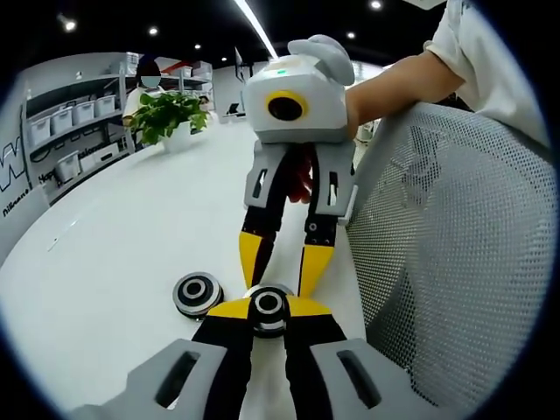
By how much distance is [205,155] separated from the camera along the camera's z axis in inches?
22.35

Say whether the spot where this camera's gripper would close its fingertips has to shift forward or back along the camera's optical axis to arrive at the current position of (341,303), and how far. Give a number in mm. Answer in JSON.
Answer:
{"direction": "forward", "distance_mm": 20}

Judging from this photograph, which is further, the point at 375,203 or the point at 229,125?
the point at 229,125

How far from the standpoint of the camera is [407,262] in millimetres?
146

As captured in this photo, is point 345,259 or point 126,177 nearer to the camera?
point 345,259

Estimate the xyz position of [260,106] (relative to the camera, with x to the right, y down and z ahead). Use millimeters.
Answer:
(-10, -71, 109)

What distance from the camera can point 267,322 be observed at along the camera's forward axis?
0.111 metres

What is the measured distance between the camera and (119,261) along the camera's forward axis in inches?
6.65

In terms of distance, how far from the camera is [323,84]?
0.089 m

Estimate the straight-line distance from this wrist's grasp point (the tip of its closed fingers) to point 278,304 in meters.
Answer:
0.008

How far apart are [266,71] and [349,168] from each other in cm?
9.2

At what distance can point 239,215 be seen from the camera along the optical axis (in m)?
0.252

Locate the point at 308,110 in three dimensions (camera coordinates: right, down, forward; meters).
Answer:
(0.021, -0.067, 0.106)

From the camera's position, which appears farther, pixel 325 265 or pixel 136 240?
pixel 136 240

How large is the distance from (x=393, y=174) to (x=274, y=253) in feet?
0.584

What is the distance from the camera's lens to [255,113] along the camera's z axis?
11.6cm

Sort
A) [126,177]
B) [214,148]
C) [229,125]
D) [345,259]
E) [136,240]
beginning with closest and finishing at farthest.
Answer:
[345,259], [136,240], [126,177], [214,148], [229,125]

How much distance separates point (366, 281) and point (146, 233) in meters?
0.296

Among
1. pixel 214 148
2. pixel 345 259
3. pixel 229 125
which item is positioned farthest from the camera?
pixel 229 125

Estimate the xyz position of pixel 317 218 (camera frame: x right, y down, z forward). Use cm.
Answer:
(2.9, 0.4, 12.9)

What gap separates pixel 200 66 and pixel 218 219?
4779 mm

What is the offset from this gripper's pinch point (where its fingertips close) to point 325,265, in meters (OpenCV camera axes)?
(0.032, -0.022, 0.008)

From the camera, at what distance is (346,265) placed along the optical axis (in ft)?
0.559

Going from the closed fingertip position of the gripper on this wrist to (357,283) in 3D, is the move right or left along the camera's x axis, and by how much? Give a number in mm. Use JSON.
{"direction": "right", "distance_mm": 72}

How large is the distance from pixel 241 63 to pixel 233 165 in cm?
192.5

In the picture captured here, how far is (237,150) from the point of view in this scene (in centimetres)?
58.8

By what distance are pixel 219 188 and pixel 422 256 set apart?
329 millimetres
